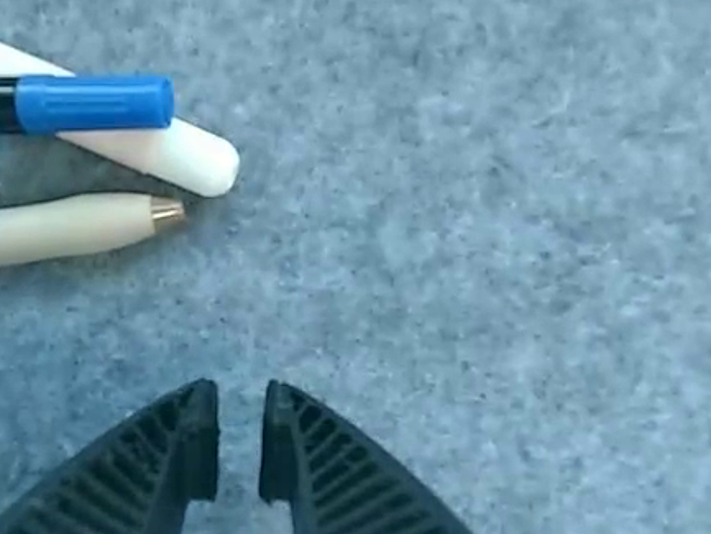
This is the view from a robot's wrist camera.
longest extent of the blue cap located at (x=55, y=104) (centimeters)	3
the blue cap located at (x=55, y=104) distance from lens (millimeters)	123
